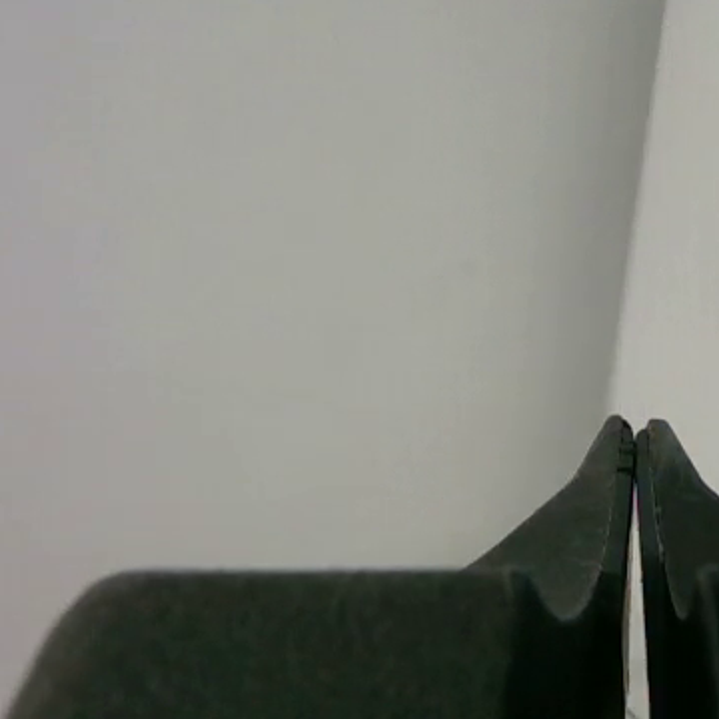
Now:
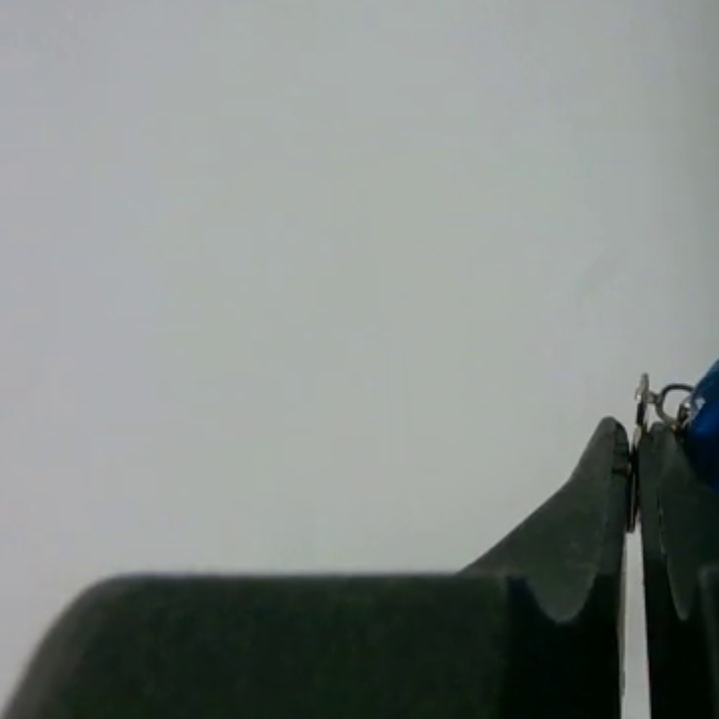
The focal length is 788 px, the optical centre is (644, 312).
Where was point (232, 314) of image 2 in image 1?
[13, 190]
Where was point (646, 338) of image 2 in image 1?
[476, 333]
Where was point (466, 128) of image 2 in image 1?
[349, 75]
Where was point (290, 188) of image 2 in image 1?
[130, 73]
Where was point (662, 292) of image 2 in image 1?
[502, 292]
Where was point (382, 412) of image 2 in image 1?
[173, 344]
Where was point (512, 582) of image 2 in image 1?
on the gripper
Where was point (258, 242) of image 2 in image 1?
[72, 120]
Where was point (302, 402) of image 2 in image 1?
[77, 311]
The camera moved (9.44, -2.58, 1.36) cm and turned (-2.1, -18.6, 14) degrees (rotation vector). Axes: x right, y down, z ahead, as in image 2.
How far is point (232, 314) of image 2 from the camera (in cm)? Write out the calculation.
In image 1: (13, 190)
Lens distortion: too large to triangulate
Depth ≈ 73.3 cm
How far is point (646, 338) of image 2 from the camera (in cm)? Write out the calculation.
In image 1: (476, 333)
Lens distortion: small
With the camera's turn undone = (476, 333) rotated by (2.1, 18.6, -14) degrees = (739, 312)
Disparity in x = 739 − 646 = 93 px
Pixels from centre = 739 − 644 = 95 px
Depth = (focal length × move right − pixels from centre × move ahead) ÷ disparity = (788 × 9.44 − 95 × 1.36) ÷ 93 = (7438.72 − 129.2) ÷ 93 = 7309.52 ÷ 93 = 78.6 cm
